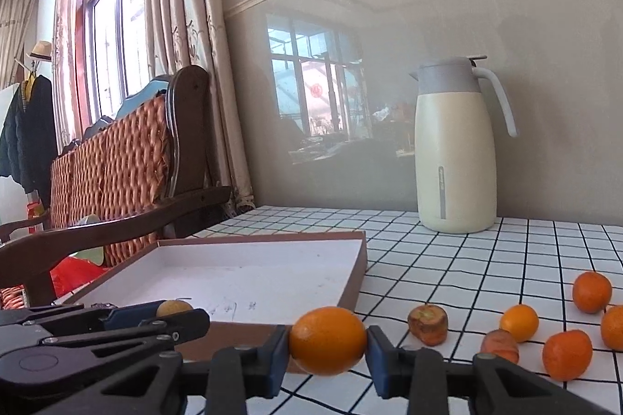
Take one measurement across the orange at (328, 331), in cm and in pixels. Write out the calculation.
Real span ≈ 2.8 cm
Edge pixels: (328, 306), (328, 376)
Span in pixels = 376 - 306 = 70 px
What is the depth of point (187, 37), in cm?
76.7
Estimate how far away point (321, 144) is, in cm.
74.4
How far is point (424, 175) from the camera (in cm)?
50.5
